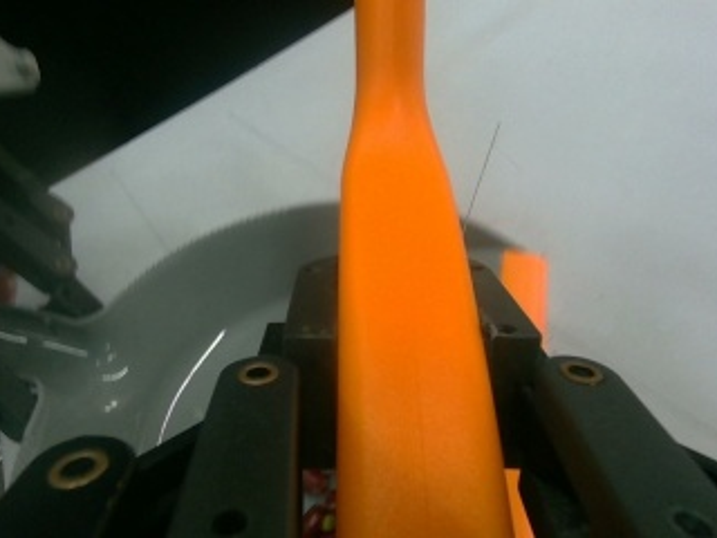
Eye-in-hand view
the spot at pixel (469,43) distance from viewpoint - 32.3 centimeters
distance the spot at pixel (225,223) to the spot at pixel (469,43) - 19.9 centimeters
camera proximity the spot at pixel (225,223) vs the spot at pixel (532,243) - the spot at pixel (532,243)
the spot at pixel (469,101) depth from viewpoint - 28.0 centimeters
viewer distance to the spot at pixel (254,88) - 36.9 centimeters
